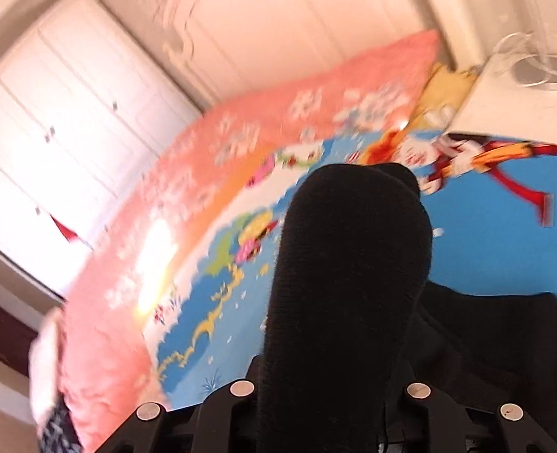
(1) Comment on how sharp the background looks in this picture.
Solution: The background looks soft and somewhat blurry.
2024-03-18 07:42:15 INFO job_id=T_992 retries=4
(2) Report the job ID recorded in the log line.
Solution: The job ID is T_992.
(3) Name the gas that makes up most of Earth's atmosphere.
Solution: Nitrogen makes up most of Earth's atmosphere.
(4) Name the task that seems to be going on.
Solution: Handling dark clothing on a bed
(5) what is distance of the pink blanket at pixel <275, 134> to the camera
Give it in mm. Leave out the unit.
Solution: 861
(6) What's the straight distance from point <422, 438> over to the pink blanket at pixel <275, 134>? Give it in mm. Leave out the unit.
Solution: 866
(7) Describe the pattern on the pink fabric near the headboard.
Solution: The pink fabric has a pale floral pattern.
